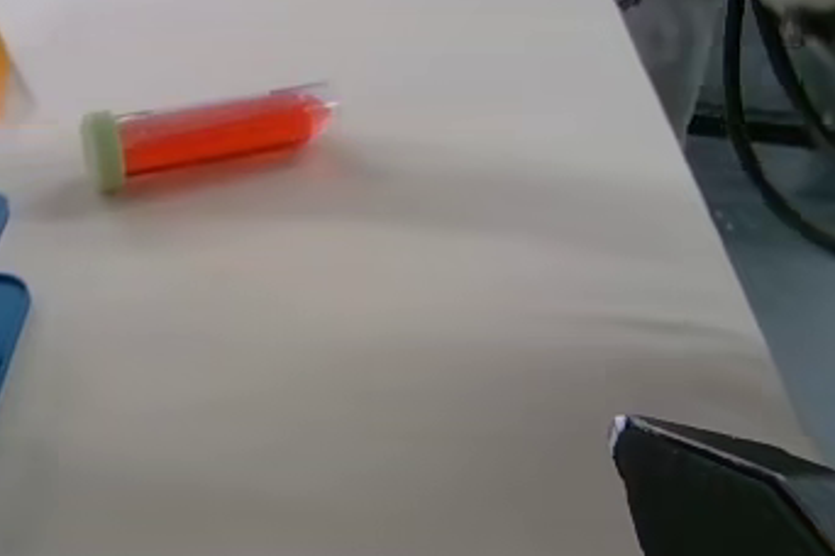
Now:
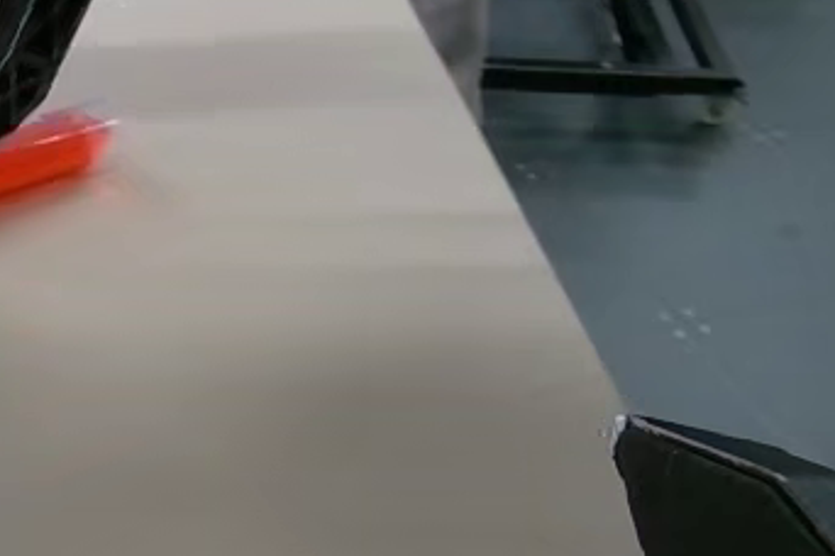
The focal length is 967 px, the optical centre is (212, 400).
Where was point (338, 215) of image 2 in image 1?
[537, 208]
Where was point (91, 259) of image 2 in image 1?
[307, 221]
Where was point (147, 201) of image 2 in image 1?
[361, 177]
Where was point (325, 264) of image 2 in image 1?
[521, 248]
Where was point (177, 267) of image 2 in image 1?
[383, 235]
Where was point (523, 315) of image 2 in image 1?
[705, 313]
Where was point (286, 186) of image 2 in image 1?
[492, 178]
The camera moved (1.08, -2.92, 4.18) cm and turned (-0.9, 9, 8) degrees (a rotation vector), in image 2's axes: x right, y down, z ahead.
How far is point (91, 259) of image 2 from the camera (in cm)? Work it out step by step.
Match in image 1: (307, 221)
Lens distortion: small
Corrected for the turn = (307, 221) rotated by (0.9, -9, -8) degrees = (128, 205)
Shift in y = 205 - 259 = -54 px
Pixels from centre = 205 - 400 = -195 px
Depth = (focal length * move down - pixels from centre * move ahead) / shift = (967 * (-2.92) - (-195) * 4.18) / (-54) = (-2823.64 - (-815.1)) / (-54) = -2008.54 / (-54) = 37.2 cm
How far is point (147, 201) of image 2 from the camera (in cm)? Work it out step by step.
Match in image 1: (361, 177)
Lens distortion: small
Corrected for the turn = (361, 177) rotated by (0.9, -9, -8) degrees = (175, 155)
Shift in y = 155 - 201 = -46 px
Pixels from centre = 155 - 400 = -245 px
Depth = (focal length * move down - pixels from centre * move ahead) / shift = (967 * (-2.92) - (-245) * 4.18) / (-46) = (-2823.64 - (-1024.1)) / (-46) = -1799.54 / (-46) = 39.1 cm
